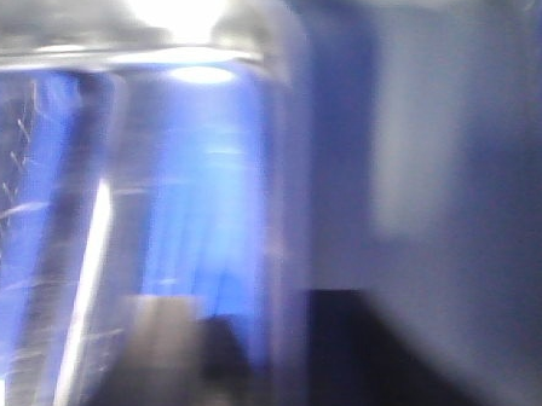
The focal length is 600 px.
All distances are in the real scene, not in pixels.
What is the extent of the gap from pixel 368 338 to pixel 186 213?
125 millimetres

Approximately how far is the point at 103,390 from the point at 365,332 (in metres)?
0.042

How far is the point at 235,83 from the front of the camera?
224 mm

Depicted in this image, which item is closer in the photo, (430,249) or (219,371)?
(219,371)

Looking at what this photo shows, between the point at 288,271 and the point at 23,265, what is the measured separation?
9.5cm

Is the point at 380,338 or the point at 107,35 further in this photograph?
the point at 107,35

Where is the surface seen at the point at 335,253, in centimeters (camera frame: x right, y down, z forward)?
(2.2, 1.7, 20.4)

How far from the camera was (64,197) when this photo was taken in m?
0.217

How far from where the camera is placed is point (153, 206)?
214 millimetres

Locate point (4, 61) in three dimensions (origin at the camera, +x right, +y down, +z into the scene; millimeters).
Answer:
(-107, -57, 232)

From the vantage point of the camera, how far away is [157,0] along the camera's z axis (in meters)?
0.208

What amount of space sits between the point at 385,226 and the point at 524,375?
58mm

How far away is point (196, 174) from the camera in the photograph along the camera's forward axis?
217 mm

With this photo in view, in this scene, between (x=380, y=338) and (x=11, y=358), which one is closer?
(x=380, y=338)

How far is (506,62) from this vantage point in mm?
198

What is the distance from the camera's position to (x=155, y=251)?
0.209 m

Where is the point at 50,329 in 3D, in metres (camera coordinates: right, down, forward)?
(-0.075, 0.043, 0.203)

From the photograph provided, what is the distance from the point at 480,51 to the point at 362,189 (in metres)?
0.059

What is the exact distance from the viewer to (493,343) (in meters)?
0.189

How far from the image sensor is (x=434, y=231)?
0.197 m

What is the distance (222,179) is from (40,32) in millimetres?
90
